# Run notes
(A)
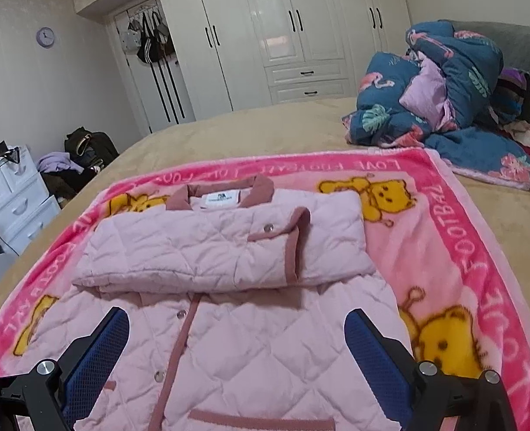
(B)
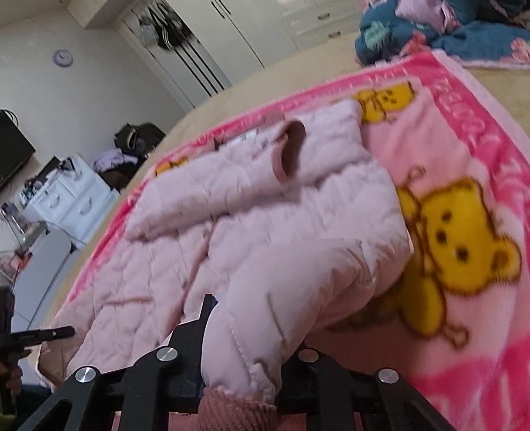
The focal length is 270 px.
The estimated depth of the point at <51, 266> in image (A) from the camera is 509 mm.
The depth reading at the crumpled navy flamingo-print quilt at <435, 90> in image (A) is 718 mm.
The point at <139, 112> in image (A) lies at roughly 3099 mm from the camera.
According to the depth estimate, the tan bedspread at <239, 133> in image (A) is 1184 mm from the camera.
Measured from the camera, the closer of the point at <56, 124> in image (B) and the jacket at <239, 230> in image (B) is the jacket at <239, 230> in image (B).
